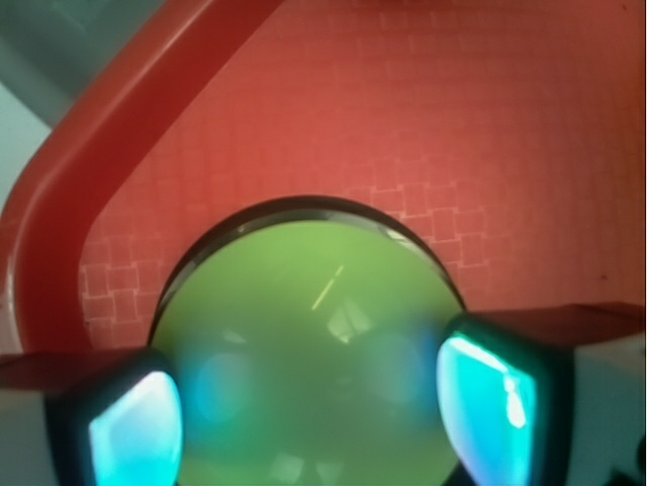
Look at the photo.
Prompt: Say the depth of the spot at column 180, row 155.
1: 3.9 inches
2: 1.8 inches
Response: 1

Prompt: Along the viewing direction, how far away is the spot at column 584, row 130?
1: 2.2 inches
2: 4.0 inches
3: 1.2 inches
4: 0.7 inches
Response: 2

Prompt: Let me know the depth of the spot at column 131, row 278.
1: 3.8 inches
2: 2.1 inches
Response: 1

